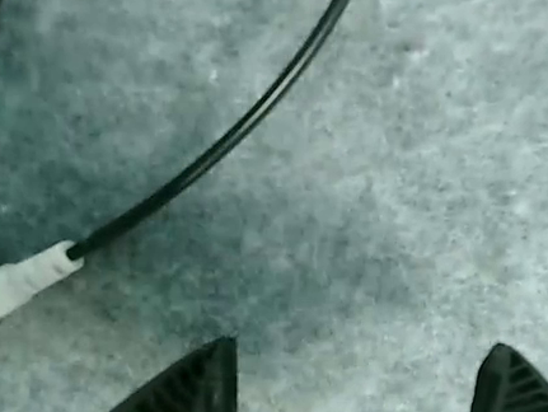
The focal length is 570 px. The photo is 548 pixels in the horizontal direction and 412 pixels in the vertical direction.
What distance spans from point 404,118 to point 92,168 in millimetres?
83

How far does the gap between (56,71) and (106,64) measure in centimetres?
1.3

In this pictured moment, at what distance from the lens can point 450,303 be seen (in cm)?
14.9

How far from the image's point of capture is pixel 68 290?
0.152 metres

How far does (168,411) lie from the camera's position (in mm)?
100

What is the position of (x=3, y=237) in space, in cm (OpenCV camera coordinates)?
(-7.1, 0.8, 15.3)

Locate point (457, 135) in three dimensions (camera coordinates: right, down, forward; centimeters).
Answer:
(4.8, -1.8, 15.0)

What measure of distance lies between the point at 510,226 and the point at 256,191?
0.067 metres

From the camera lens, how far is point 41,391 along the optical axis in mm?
151

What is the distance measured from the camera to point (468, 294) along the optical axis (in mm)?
149

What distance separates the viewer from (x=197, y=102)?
0.497ft

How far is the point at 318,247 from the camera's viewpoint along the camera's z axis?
0.492ft

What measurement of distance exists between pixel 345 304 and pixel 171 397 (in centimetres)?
6.1

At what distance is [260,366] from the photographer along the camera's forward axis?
150 mm

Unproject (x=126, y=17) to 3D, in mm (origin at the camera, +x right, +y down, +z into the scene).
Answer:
(-38, -48, 153)

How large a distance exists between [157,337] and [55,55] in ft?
0.256

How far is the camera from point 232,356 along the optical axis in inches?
4.72

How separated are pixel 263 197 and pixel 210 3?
0.052m
